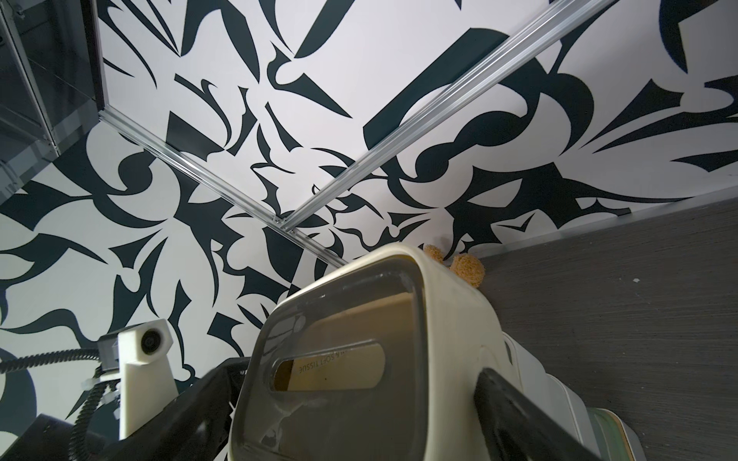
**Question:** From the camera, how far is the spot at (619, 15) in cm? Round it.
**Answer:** 31

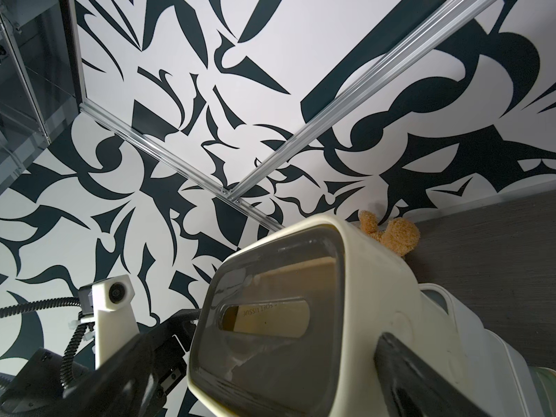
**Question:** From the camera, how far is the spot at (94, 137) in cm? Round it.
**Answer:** 69

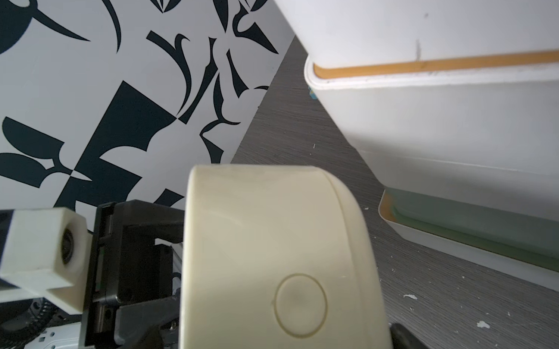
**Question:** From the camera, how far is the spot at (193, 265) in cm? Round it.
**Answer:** 7

